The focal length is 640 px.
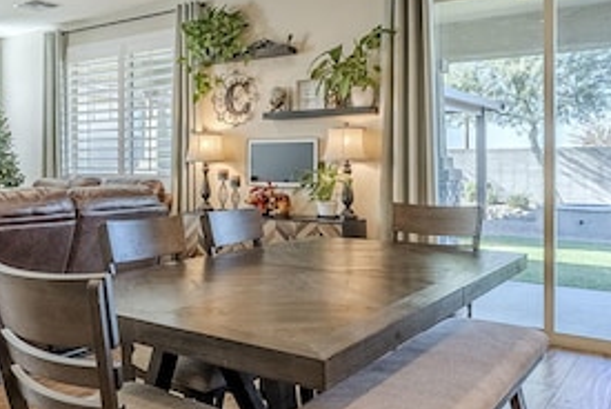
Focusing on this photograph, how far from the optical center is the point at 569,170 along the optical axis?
4655mm

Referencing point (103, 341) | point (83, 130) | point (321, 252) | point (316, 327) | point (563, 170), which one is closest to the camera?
point (103, 341)

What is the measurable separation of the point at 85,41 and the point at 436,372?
5749mm

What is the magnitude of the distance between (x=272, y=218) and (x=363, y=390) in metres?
3.17

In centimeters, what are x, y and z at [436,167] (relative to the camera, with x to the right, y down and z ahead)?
(86, -27, 480)

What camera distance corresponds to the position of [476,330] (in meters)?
2.65

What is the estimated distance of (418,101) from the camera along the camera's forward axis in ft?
15.6

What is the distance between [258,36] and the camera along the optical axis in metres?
5.49

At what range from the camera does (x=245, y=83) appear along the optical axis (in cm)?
556

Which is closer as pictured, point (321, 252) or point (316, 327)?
point (316, 327)

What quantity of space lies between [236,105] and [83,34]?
7.61 feet

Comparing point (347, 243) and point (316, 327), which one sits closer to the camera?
point (316, 327)

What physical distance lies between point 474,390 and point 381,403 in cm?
34

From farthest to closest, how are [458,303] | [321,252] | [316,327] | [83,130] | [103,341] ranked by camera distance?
[83,130], [321,252], [458,303], [316,327], [103,341]

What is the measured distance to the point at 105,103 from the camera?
21.5 feet

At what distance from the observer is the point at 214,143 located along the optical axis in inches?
217

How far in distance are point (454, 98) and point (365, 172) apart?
0.81 meters

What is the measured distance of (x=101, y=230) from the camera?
2227 mm

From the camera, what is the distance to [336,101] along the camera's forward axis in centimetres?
512

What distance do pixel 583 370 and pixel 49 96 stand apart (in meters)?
5.53

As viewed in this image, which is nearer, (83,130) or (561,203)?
(561,203)

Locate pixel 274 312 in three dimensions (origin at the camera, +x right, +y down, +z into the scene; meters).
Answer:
(-0.10, 0.28, 1.75)

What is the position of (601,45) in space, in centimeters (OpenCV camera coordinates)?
(180, -103, 455)
